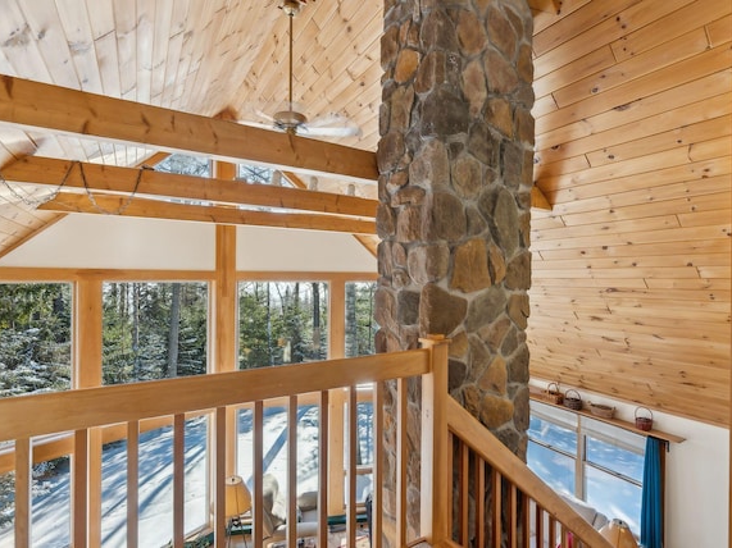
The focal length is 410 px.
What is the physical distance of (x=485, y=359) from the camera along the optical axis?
2.20 m

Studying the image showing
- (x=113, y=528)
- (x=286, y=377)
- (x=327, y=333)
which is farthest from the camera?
(x=327, y=333)

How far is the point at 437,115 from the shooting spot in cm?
207

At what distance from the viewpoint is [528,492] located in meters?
2.01

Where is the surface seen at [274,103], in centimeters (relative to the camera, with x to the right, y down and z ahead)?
(-107, -201, 486)

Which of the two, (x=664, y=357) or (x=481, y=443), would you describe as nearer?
(x=481, y=443)

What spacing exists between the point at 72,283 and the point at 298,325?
122 inches

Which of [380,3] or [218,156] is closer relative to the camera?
[218,156]

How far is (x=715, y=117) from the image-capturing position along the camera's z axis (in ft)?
7.88

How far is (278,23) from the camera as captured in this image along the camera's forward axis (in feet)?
12.1

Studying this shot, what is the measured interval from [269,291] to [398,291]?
15.2 feet

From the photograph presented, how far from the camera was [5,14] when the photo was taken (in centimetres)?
151

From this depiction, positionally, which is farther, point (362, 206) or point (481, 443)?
point (362, 206)

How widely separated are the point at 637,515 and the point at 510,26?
21.1 feet

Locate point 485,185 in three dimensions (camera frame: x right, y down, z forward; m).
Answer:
(0.64, -0.48, 2.22)

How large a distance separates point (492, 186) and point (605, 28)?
1.22 m

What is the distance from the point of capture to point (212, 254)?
6.00m

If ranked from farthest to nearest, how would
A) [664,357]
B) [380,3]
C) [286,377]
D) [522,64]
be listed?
[664,357] → [380,3] → [522,64] → [286,377]

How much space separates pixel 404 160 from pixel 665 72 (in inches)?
64.6

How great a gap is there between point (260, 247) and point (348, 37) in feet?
11.7

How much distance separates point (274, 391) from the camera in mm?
1397

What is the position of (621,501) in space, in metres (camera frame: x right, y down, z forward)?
(3.61, 3.22, 5.86)

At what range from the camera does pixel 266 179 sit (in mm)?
6540
